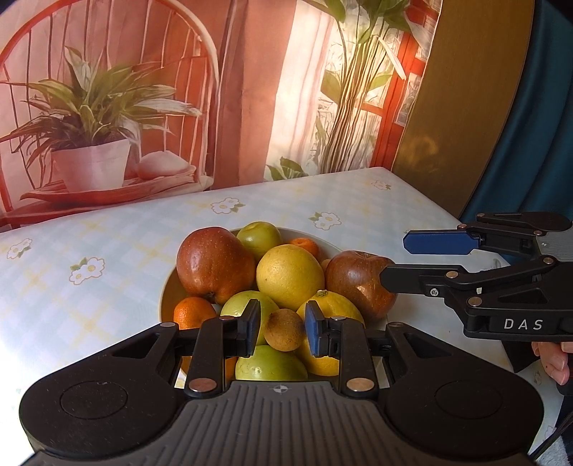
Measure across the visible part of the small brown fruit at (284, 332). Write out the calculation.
True size ≈ 2.6 cm
Endpoints: (279, 350), (292, 310)
Size in the image = √((292 − 279)² + (350 − 310)²) = 42 px
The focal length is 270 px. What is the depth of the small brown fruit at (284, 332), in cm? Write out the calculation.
Depth = focal length × true size / size in the image = 270 × 2.6 / 42 = 16.7 cm
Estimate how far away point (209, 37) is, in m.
0.30
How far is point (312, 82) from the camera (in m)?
0.44
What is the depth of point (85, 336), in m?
0.18
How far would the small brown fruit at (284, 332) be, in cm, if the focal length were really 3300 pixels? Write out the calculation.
Depth = focal length × true size / size in the image = 3300 × 2.6 / 42 = 204.3 cm
